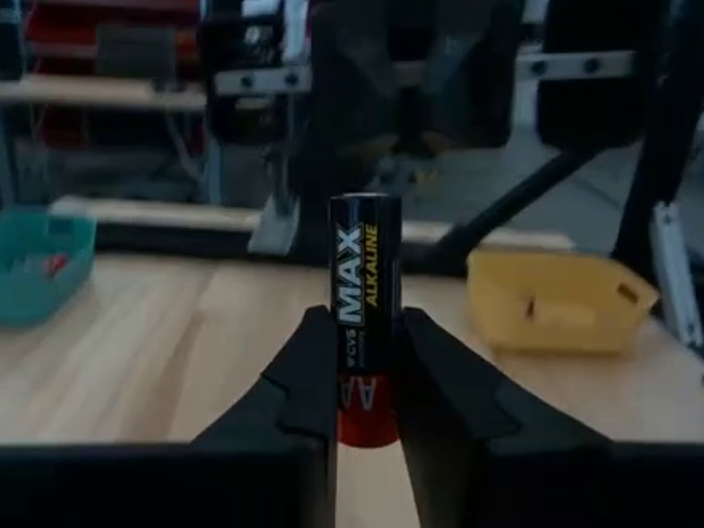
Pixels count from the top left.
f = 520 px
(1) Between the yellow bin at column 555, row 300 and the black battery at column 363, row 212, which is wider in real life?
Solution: The yellow bin
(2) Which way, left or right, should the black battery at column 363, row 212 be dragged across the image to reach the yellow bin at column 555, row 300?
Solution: Right
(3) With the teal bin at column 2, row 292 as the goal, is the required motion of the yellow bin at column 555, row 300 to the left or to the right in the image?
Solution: Left
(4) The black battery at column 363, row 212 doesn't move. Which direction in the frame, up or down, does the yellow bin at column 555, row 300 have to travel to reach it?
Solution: Up
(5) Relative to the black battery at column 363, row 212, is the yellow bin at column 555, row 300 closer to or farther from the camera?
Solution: Farther
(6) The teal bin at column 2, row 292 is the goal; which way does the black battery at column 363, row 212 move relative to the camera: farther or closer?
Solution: Farther
